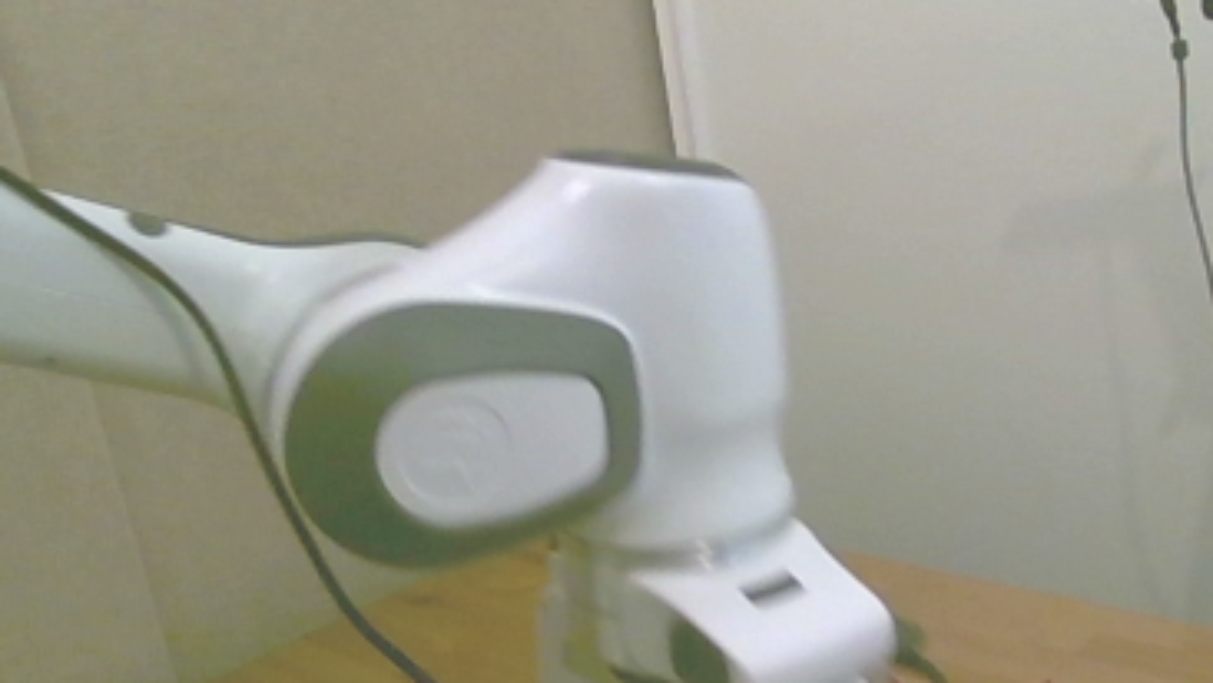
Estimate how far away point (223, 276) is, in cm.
46.3
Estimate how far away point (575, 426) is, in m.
0.394
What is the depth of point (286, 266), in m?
0.475
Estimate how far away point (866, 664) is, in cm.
42.5
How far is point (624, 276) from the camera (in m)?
0.412
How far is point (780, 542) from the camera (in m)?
0.453
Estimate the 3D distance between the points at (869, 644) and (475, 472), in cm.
14.2
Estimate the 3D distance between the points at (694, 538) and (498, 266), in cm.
11.2
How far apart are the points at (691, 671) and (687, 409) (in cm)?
8.8
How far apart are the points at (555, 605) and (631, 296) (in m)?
0.185
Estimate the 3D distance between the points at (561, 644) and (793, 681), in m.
0.168
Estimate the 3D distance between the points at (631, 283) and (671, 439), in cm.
5.4
